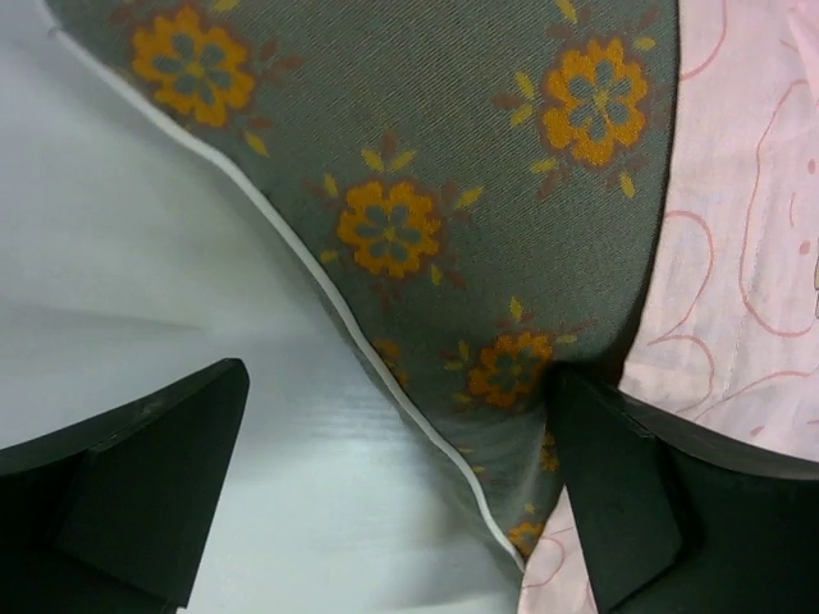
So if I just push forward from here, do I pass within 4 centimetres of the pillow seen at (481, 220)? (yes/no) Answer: no
